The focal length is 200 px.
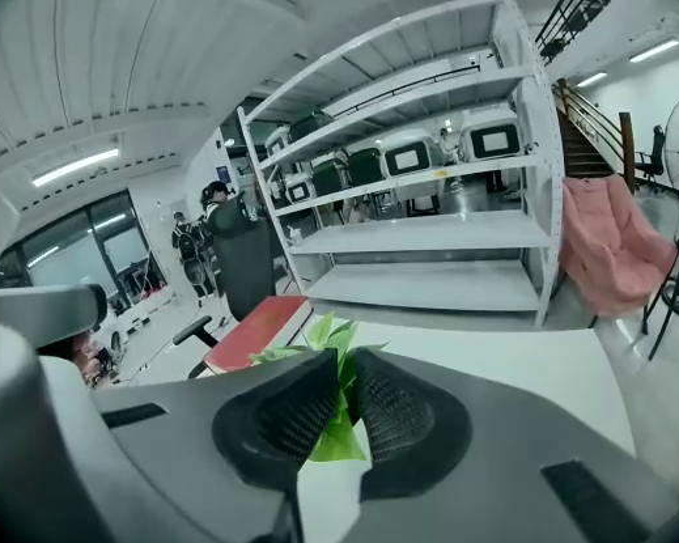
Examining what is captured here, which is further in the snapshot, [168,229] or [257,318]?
[168,229]

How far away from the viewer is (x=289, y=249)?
5.756 ft

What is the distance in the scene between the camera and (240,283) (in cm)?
92.2

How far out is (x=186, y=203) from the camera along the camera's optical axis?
10.965 feet

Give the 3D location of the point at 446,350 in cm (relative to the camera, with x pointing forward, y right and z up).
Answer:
(33.0, 19.7, -14.9)

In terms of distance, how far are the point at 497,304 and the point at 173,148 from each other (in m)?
5.074

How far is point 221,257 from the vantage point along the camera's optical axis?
0.949 metres

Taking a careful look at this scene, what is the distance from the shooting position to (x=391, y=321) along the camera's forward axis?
1471mm

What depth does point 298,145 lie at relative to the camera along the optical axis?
1.176 meters

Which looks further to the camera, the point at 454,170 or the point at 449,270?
the point at 449,270

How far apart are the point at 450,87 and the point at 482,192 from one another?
3.684m

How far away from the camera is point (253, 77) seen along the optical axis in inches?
63.76

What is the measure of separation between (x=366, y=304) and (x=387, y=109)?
1.469 m

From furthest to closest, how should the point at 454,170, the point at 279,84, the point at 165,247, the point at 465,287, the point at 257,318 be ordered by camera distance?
1. the point at 279,84
2. the point at 165,247
3. the point at 465,287
4. the point at 454,170
5. the point at 257,318

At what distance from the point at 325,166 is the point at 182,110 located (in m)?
2.494

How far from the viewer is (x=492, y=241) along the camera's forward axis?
916mm

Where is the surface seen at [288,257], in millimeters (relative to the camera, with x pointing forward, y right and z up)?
(1821, -481, 132)

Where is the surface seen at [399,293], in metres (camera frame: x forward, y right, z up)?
(1.565, 0.489, -0.186)

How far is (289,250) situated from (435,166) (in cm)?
135.1

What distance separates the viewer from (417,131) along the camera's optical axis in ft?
2.726

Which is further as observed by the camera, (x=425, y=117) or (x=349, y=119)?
(x=425, y=117)

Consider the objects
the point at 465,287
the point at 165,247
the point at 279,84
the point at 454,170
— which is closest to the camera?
the point at 454,170

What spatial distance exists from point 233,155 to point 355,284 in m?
4.870
